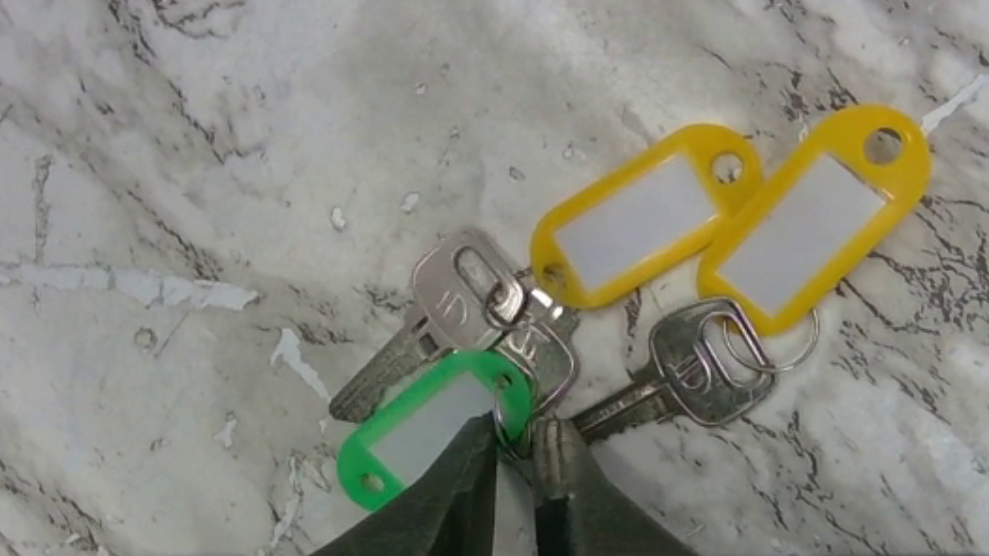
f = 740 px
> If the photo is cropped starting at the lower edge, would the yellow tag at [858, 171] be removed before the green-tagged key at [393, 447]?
no
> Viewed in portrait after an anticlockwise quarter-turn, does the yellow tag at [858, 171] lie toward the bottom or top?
top
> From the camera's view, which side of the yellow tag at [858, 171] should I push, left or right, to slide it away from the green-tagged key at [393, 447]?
left
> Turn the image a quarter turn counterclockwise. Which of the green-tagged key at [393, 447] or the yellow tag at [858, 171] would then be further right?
the green-tagged key
